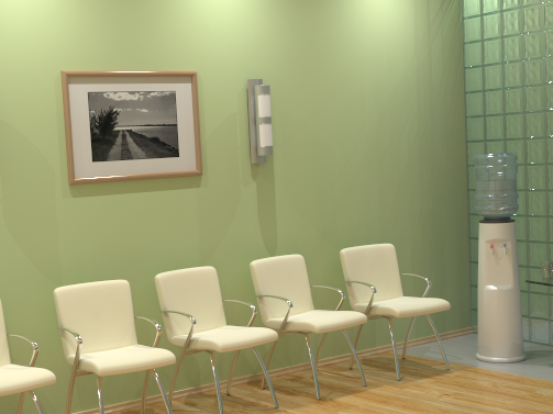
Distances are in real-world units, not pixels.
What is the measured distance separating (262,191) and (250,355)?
1.16 meters

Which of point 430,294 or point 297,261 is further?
point 430,294

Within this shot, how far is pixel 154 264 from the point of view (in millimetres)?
6353

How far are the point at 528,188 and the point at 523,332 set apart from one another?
1.14 metres

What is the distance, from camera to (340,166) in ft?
24.2

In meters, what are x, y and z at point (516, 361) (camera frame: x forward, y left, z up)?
(7.16, -1.72, -1.12)

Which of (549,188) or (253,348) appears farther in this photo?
(549,188)

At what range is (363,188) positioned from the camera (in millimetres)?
7517

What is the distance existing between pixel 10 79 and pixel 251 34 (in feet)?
6.05

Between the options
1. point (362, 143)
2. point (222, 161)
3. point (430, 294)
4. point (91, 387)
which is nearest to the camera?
point (91, 387)

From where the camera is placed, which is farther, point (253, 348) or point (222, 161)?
point (222, 161)

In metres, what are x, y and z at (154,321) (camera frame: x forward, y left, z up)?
(5.74, 0.73, -0.68)

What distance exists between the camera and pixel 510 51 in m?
7.81

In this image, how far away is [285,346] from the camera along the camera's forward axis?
7057mm

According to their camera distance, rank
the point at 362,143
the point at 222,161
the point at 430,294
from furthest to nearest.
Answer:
the point at 430,294 → the point at 362,143 → the point at 222,161

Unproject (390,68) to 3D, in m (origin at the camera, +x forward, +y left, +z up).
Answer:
(7.68, -0.87, 1.07)

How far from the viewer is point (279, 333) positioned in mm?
6477

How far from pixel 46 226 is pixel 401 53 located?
130 inches

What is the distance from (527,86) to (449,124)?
71cm

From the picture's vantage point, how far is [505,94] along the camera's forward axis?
7870 mm

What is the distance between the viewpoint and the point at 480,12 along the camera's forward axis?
8005 millimetres

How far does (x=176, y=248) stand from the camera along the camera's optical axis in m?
6.46

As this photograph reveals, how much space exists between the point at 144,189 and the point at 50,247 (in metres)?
0.77
